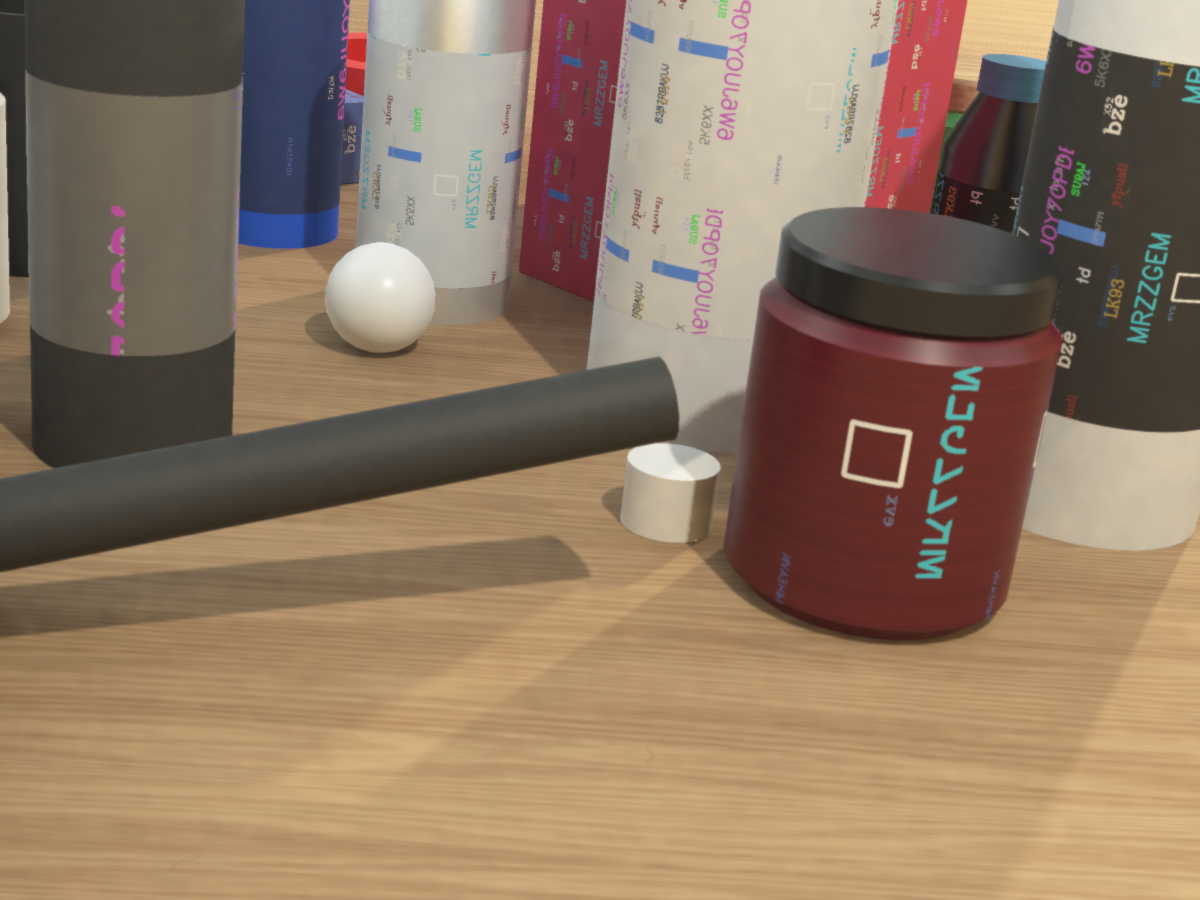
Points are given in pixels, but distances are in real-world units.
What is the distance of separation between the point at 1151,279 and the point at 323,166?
37.0 centimetres

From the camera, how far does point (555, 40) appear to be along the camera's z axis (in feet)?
2.367

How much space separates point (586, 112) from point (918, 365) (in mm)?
304

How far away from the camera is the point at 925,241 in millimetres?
482

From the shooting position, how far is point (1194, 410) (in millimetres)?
545

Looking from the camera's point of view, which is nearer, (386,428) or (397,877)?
(397,877)

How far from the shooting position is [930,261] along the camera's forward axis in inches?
18.25

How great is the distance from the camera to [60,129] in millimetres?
490

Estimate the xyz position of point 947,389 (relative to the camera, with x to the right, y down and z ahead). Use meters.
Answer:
(0.088, -0.015, 0.452)

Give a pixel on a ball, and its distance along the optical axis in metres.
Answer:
(380,297), 0.630 metres

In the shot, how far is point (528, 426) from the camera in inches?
17.12

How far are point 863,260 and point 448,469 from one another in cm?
12.0

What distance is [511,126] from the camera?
0.675m

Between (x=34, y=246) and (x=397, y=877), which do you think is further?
(x=34, y=246)

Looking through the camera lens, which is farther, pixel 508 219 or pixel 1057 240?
pixel 508 219

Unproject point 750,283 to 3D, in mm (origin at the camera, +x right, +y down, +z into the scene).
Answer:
(49, -54, 577)

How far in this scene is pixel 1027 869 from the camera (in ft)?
1.285

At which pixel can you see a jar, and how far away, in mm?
(892, 420), 456 mm
